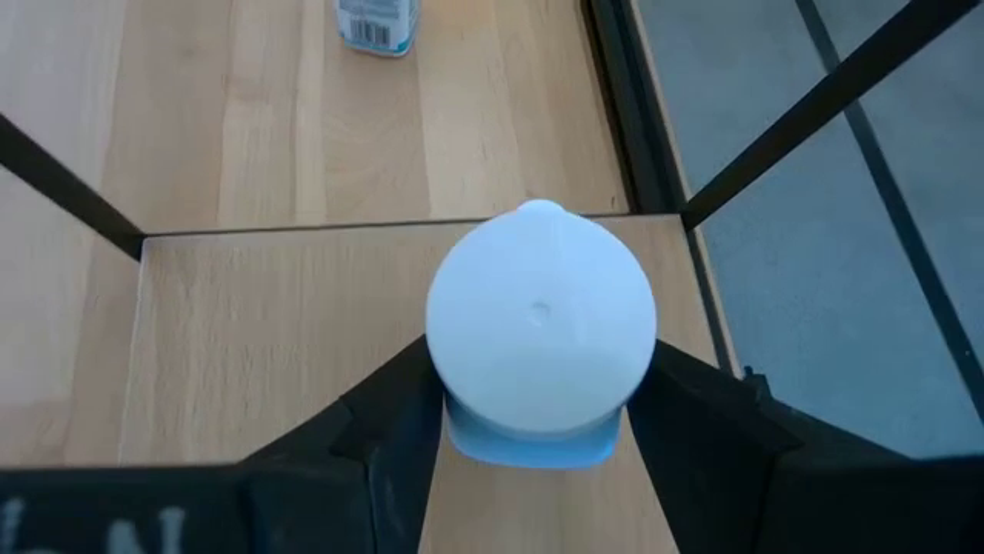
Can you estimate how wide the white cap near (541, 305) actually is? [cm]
Somewhere near 3.9 centimeters.
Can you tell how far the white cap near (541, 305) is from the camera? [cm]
Close to 8.4 centimeters.
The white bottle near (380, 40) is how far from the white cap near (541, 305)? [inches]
Roughly 8.6 inches.
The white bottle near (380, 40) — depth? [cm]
It's roughly 25.1 centimeters from the lens.
